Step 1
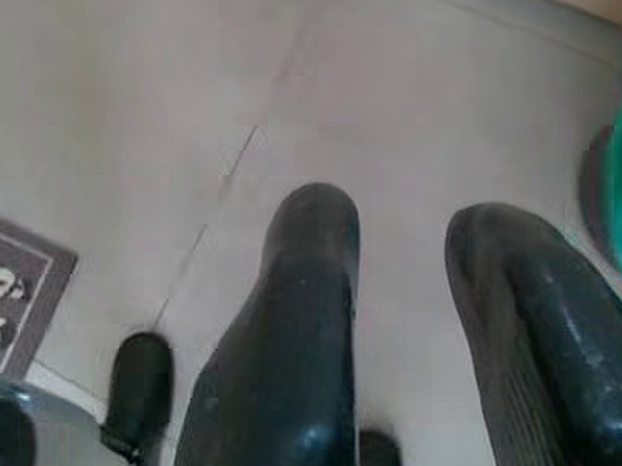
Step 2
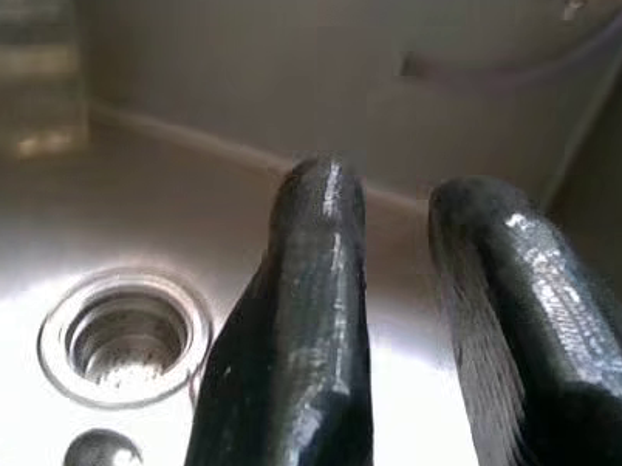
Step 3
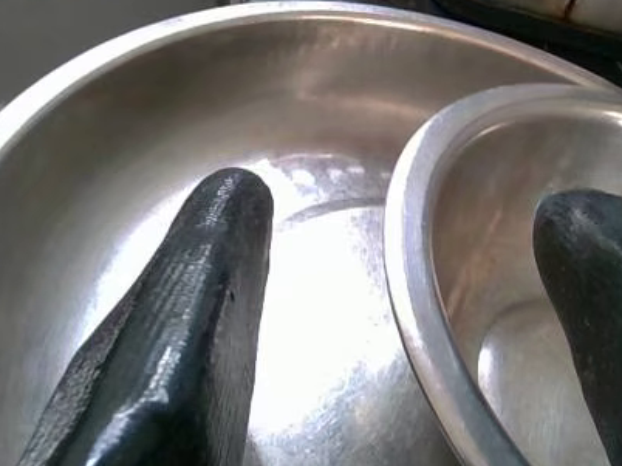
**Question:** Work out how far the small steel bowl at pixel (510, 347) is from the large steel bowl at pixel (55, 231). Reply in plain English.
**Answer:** Straight-line distance, the small steel bowl at pixel (510, 347) to the large steel bowl at pixel (55, 231): 10.0cm.

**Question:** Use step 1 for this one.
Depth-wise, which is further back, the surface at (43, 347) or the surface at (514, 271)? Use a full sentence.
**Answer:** As for the surface at (43, 347) and the surface at (514, 271), the farther away is the surface at (43, 347).

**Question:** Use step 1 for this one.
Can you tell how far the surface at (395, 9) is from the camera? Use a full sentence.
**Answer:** The camera sees the surface at (395, 9) at a depth of 68.5cm.

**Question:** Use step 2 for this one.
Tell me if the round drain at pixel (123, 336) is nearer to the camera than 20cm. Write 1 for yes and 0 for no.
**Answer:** 0

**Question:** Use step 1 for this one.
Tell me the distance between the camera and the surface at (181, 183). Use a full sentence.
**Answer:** Seen from the camera, the surface at (181, 183) lies at a depth of 69.7cm.

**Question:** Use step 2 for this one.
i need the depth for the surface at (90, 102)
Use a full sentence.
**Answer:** The image puts the surface at (90, 102) at a depth of 54.6cm.

